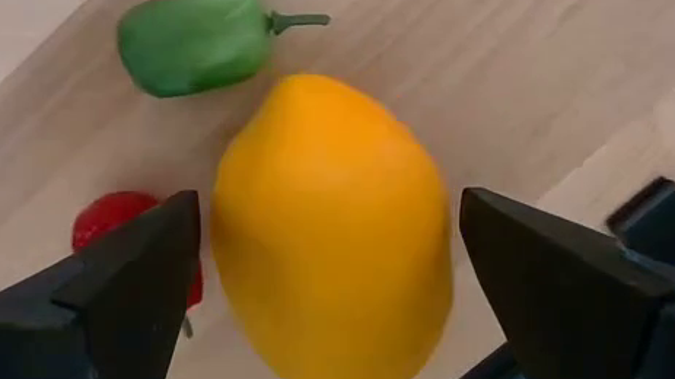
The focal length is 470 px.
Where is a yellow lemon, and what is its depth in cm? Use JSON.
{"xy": [330, 201], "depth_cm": 8.8}
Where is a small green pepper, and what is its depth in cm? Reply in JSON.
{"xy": [197, 32], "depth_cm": 9.4}
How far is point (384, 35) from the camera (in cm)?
12.4
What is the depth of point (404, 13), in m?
0.123
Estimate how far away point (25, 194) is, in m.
0.120
